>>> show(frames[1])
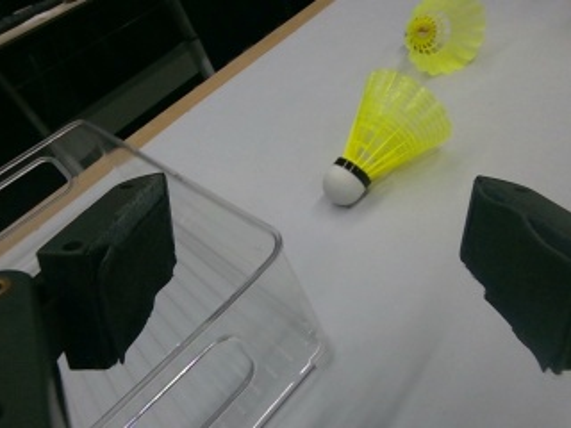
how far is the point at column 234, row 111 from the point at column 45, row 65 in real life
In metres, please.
1.44 m.
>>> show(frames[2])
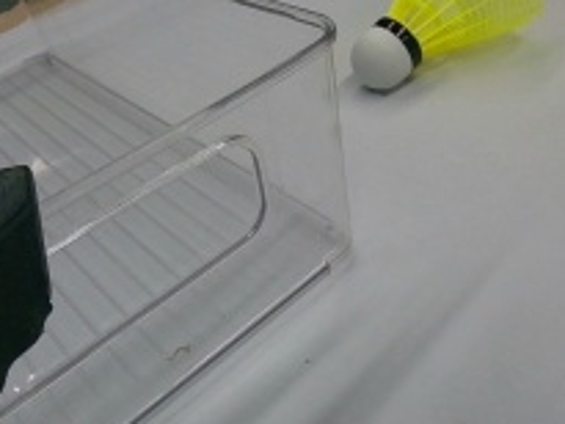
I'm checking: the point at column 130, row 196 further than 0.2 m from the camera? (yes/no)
No.
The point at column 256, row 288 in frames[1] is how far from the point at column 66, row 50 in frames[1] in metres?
1.75 m.
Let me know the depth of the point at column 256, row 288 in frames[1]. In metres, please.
0.13 m.
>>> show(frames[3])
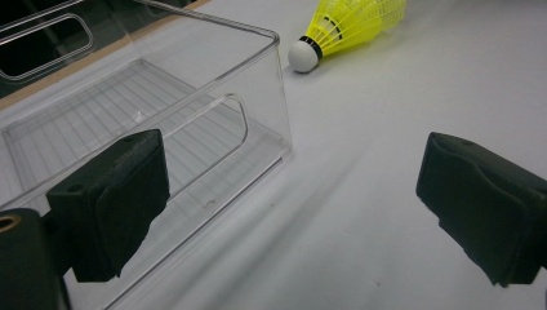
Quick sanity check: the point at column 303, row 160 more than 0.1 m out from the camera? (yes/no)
Yes.
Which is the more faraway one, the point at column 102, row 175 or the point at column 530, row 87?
The point at column 530, row 87.
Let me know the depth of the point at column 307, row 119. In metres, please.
0.21 m.
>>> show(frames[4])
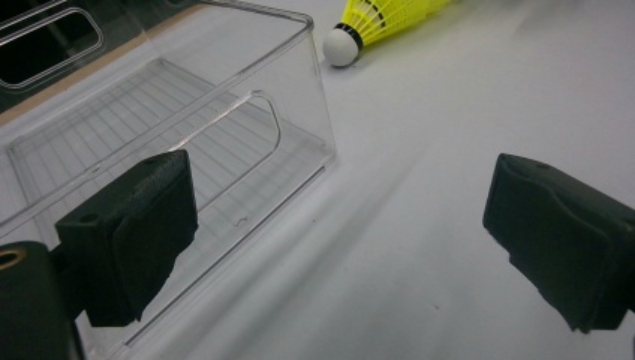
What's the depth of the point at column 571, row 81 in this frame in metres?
0.19 m.
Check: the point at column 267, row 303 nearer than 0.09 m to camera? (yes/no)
No.
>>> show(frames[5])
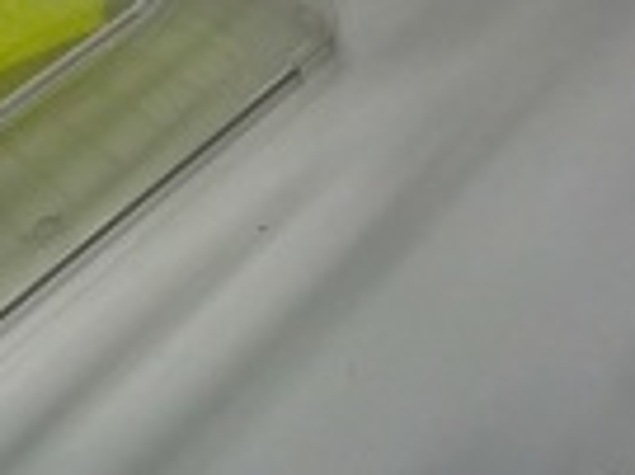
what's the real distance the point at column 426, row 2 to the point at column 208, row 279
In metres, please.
0.07 m.
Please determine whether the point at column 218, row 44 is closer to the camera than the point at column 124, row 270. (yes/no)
No.
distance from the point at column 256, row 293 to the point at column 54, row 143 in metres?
0.06 m.
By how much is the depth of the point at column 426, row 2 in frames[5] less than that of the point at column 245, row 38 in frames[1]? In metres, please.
1.82 m.
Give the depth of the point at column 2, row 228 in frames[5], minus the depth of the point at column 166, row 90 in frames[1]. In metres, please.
-1.64 m.
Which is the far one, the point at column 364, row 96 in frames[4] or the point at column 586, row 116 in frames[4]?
The point at column 364, row 96 in frames[4].
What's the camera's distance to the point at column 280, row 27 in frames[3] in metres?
0.34 m.
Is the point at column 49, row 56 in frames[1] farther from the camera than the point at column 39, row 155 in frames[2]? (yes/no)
Yes.
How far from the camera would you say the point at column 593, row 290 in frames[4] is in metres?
0.06 m.
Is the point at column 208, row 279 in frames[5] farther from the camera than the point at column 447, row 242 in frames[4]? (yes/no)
Yes.
